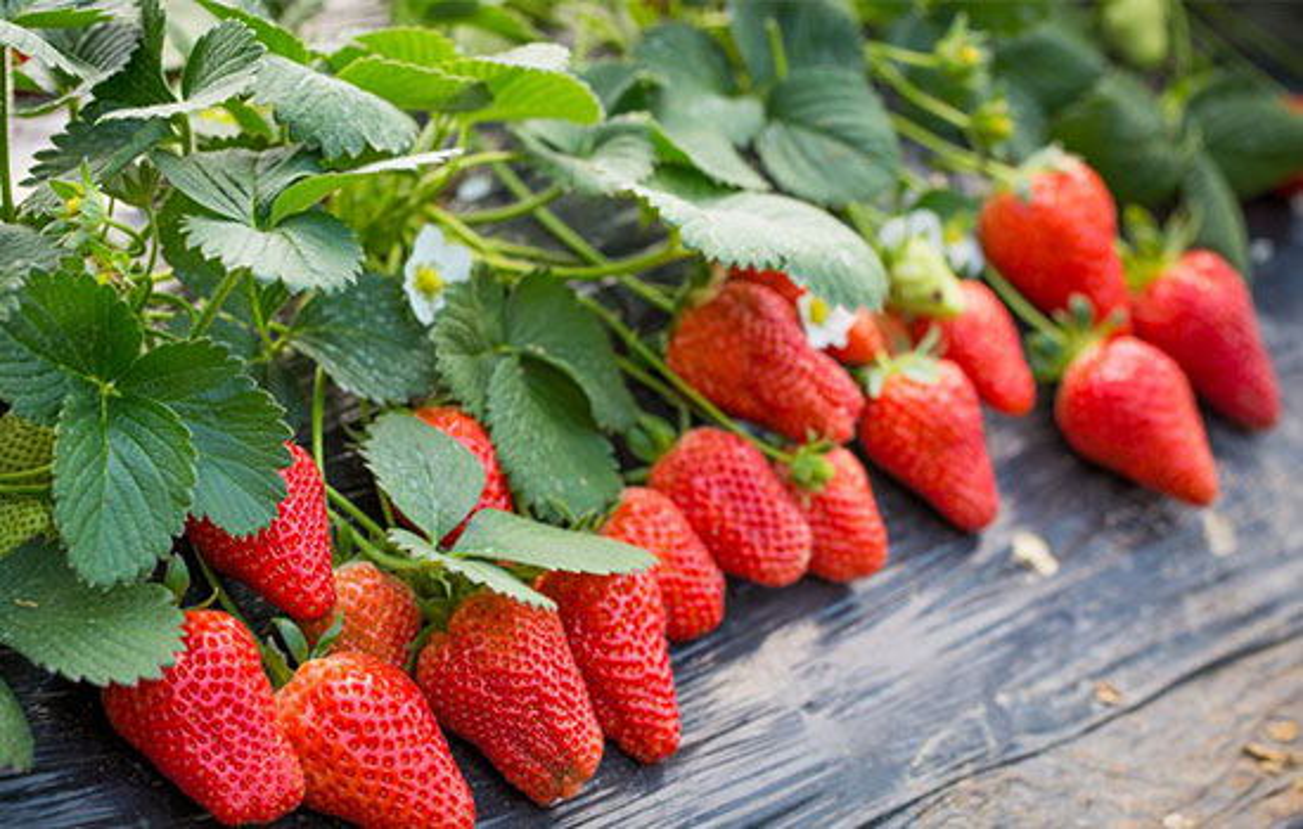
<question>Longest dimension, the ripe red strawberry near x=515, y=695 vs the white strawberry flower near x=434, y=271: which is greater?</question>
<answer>The ripe red strawberry.</answer>
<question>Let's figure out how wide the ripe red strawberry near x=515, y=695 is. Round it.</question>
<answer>3 cm.</answer>
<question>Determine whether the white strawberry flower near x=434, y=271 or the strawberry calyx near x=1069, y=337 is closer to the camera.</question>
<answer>The white strawberry flower.</answer>
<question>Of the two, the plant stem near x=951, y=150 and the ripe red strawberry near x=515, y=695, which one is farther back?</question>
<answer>The plant stem.</answer>
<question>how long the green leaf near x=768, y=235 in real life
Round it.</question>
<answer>6 cm.</answer>
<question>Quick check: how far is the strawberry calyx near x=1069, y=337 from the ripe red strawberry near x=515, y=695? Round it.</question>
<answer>26 cm.</answer>
